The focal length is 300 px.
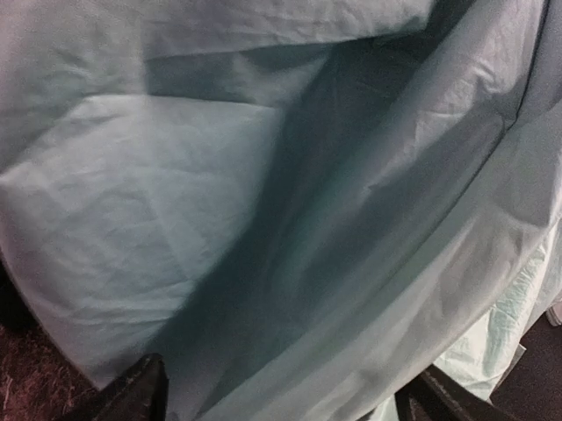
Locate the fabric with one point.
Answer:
[176,219]

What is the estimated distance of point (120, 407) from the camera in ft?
0.20

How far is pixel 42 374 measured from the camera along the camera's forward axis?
246mm

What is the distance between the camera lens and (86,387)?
25.3 cm

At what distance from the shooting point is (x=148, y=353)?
0.09 meters

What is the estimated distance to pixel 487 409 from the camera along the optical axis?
49 millimetres

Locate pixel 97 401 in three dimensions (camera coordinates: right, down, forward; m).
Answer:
(-0.045, 0.049, 0.058)

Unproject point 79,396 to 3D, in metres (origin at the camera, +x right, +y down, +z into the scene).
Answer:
(-0.215, 0.206, 0.241)

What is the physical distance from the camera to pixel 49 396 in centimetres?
22.8

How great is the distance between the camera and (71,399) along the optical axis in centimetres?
23.6

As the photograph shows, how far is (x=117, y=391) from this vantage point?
0.06 metres
